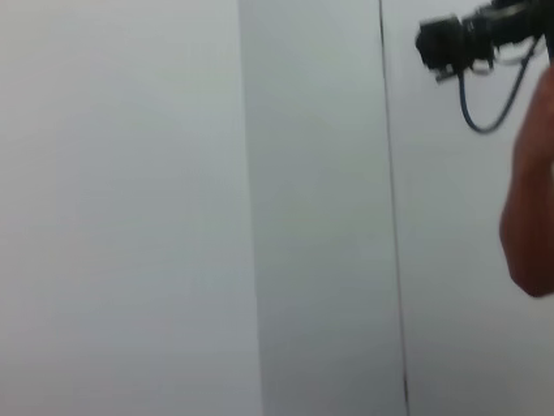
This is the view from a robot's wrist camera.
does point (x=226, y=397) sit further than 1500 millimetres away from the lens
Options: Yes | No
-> No
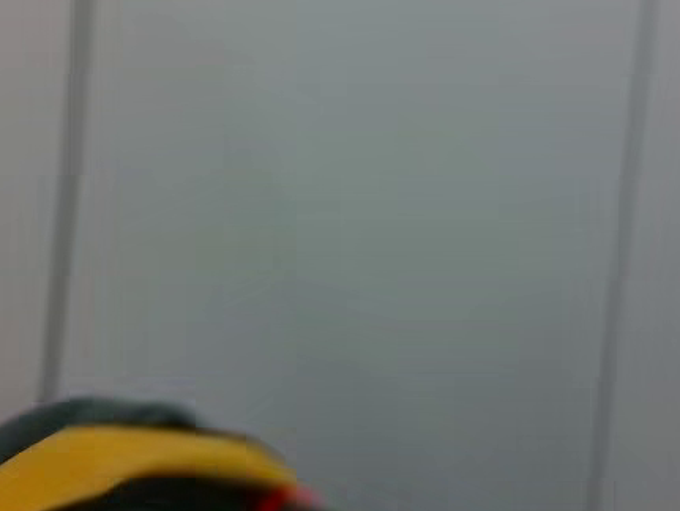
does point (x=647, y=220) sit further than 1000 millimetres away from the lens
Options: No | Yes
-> No
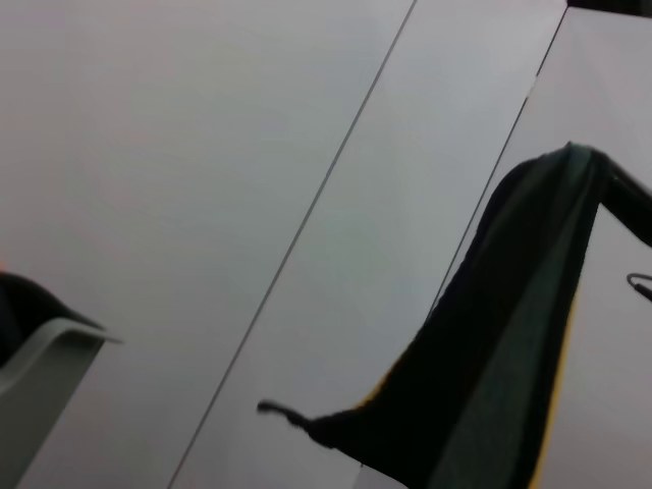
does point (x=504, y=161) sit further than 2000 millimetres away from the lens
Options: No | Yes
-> No
